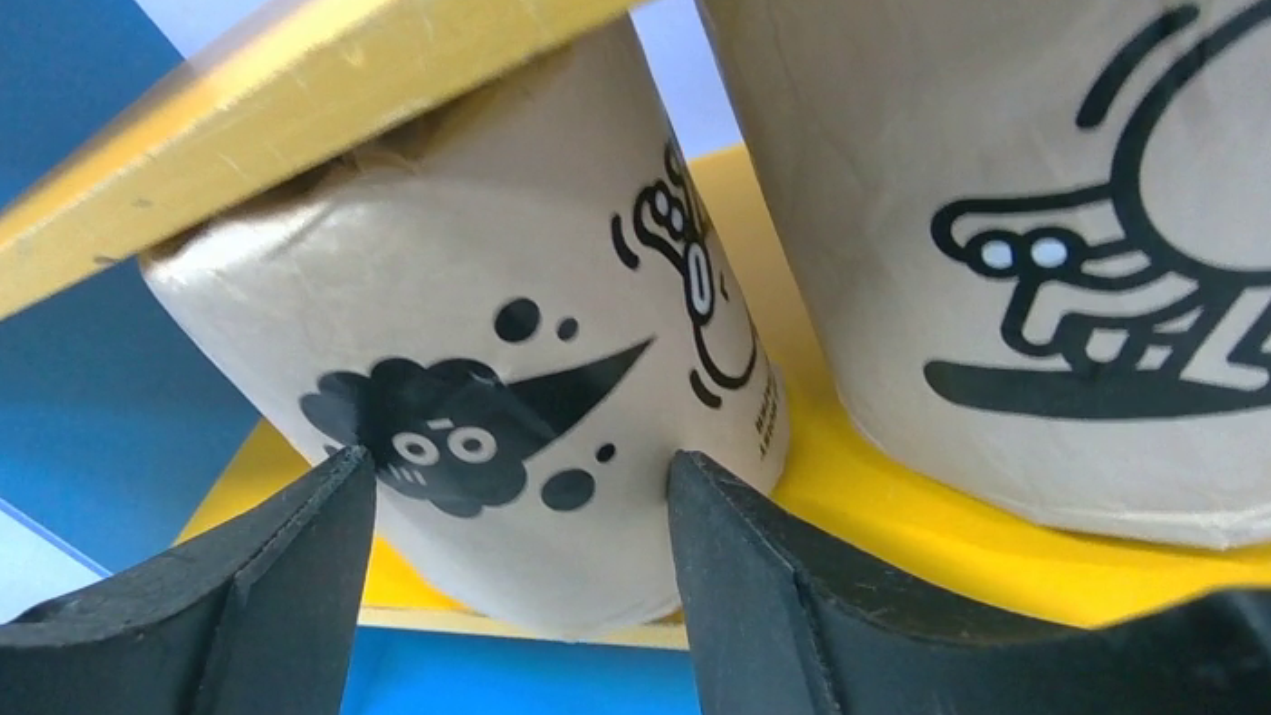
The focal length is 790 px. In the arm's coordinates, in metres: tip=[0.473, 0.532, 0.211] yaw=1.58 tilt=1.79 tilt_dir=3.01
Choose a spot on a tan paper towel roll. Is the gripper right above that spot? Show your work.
Tan paper towel roll: pixel (466, 308)
Where the gripper would land: (521, 462)
Error right in the image ≈ 0.013 m (measured in the arm's xy plane; from this camera angle, the point appears left of the landing spot)
Error up in the image ≈ -0.006 m (measured in the arm's xy plane; from this camera angle, the point appears above the landing spot)
Image right, in the arm's axes = (cos(yaw), sin(yaw)) = (cos(1.58), sin(1.58)) = (-0.009, 1.000)
Image up, in the arm's axes = (-sin(yaw), cos(yaw)) = (-1.000, -0.009)
Move = error right × image right + error up × image up = 0.013 × (-0.009, 1.000) + (-0.006) × (-1.000, -0.009) = (0.006, 0.013) m
New position = tip + move = (0.473, 0.532) + (0.006, 0.013) = (0.479, 0.545) m
Distance to move = √(0.006² + 0.013²) = 0.014 m
Lined up (within 0.02 m)? 0.014 < 0.02, so yes
